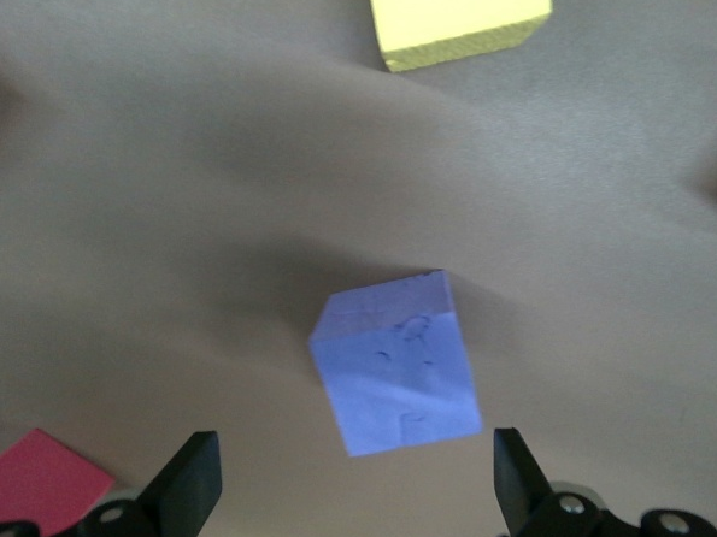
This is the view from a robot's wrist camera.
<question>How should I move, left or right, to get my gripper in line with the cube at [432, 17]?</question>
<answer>right</answer>
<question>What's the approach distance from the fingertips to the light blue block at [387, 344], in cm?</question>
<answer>3.1 centimetres or so.</answer>
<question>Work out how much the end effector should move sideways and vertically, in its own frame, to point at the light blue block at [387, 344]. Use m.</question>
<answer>You'd move 0.011 metres to the right and 0.024 metres up.</answer>
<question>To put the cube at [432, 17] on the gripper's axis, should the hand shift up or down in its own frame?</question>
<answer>In gripper coordinates, pointing straight at the cube at [432, 17] requires the gripper to move up.</answer>
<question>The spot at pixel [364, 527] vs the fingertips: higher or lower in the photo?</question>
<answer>In the photo, the spot at pixel [364, 527] appears lower than the fingertips.</answer>
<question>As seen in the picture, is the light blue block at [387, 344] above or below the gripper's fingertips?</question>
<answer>In the picture, the light blue block at [387, 344] is above the gripper's fingertips.</answer>
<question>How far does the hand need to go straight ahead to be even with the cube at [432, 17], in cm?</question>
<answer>1.0 centimetres from the fingertips.</answer>
